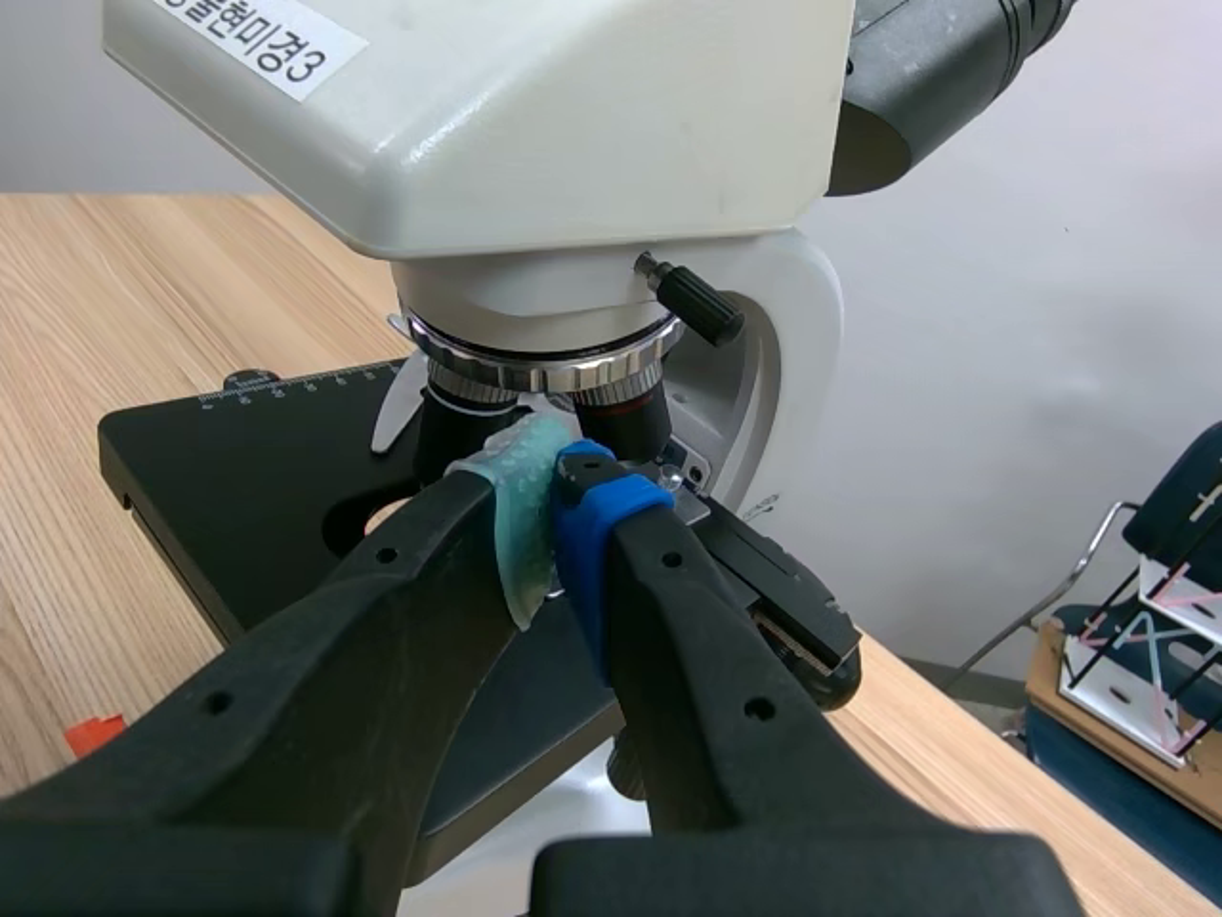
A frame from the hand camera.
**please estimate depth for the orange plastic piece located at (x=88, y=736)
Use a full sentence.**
The distance from the camera to the orange plastic piece located at (x=88, y=736) is 0.300 meters.

